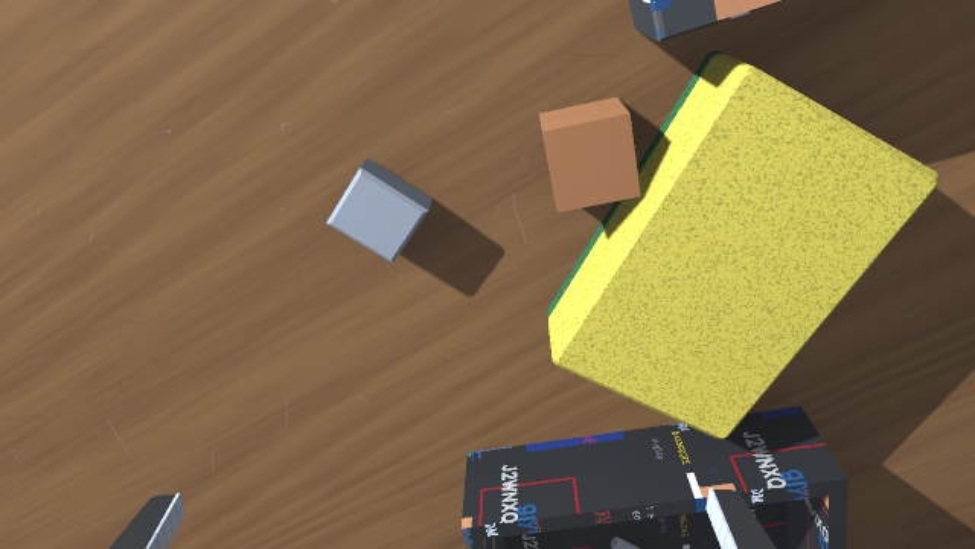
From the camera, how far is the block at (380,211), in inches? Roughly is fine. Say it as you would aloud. Nine inches.
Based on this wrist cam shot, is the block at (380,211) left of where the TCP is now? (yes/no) Yes.
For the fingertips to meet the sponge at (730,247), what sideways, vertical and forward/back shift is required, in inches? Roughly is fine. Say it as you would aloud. Three inches right, zero inches up, four inches forward.
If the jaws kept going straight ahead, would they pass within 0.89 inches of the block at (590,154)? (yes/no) No.
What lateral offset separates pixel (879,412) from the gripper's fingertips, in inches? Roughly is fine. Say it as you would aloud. Seven inches right.
